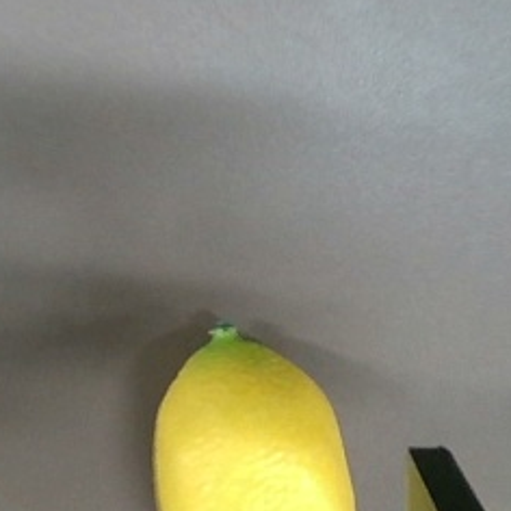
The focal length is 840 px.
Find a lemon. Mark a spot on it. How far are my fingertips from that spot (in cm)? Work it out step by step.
Where the fingertips would meet: pixel (162, 460), depth ~ 16.4 cm
Lemon: pixel (252, 481), depth ~ 23.6 cm
Ahead = object depth - fingertip depth = 23.6 - 16.4 = 7.2 cm
Right of the fingertips ~ 2.1 cm
Down from the fingertips ~ 3.3 cm
Total distance = sqrt(ahead**2 + right**2 + down**2) = sqrt(7.2**2 + 2.1**2 + 3.3**2) = 8.2 cm
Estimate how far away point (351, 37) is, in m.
0.284
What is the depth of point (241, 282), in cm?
29.2
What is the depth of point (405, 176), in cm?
28.7
